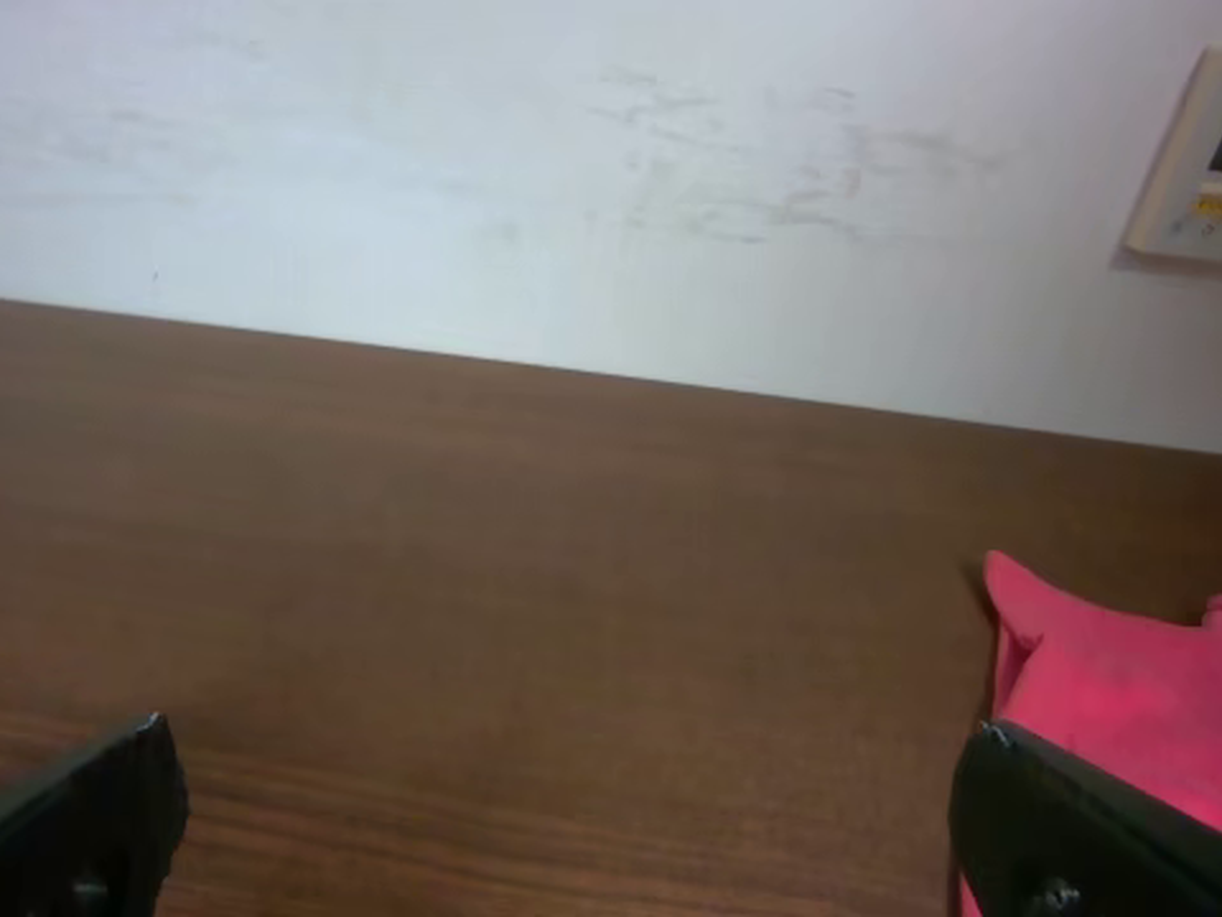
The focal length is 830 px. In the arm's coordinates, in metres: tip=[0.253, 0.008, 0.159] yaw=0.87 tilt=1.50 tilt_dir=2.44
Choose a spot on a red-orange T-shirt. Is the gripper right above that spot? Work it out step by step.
Red-orange T-shirt: pixel (1213, 714)
Where the gripper would land: below the picture
Gap right in the picture ≈ 0.294 m
Gap up in the picture ≈ 0.193 m
Picture right, in the arm's axes = (cos(yaw), sin(yaw)) = (cos(0.87), sin(0.87)) = (0.645, 0.764)
Picture up, in the arm's axes = (-sin(yaw), cos(yaw)) = (-0.764, 0.645)
Move = gap right * picture right + gap up * picture up = 0.294 * (0.645, 0.764) + 0.193 * (-0.764, 0.645) = (0.042, 0.349) m
New position = tip + move = (0.253, 0.008) + (0.042, 0.349) = (0.295, 0.357) m
Length of the move = sqrt(0.042^2 + 0.349^2) = 0.352 m
Lined up (within 0.02 m)? 0.352 >= 0.02, so no
